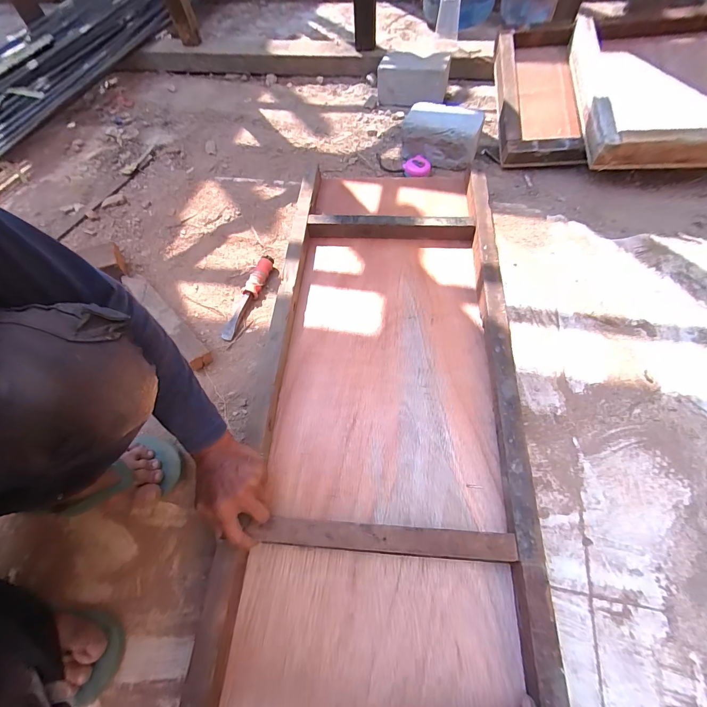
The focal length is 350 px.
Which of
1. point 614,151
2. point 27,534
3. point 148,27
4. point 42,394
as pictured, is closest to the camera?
point 42,394

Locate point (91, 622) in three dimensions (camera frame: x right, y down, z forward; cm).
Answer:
(-34.1, 35.0, 45.1)

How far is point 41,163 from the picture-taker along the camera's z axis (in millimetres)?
1060

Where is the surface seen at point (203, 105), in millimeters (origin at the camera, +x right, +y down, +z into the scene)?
(-521, -862, 1204)

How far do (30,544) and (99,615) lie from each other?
0.165 metres

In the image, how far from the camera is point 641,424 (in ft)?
1.795

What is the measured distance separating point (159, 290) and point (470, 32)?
61.27 inches

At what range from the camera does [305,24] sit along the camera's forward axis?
1567 mm

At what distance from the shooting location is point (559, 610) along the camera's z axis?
439 millimetres

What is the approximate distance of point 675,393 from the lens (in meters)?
0.568

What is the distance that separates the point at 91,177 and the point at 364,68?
93.6 centimetres

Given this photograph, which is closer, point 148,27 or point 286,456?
point 286,456

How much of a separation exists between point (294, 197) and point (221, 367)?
0.496 meters

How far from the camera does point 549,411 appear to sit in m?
0.570

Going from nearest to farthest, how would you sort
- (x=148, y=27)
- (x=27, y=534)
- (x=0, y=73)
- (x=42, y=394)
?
(x=42, y=394)
(x=27, y=534)
(x=0, y=73)
(x=148, y=27)

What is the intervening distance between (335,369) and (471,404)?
23.3 cm

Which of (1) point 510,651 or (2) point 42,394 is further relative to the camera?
(1) point 510,651

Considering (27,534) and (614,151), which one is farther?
(614,151)

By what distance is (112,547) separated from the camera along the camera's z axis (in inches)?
19.69

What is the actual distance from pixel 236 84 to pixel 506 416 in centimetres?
146.2

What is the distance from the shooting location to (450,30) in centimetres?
121.4

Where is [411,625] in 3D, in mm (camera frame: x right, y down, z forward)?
(71, 335, 427)

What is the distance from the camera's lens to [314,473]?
0.523 metres
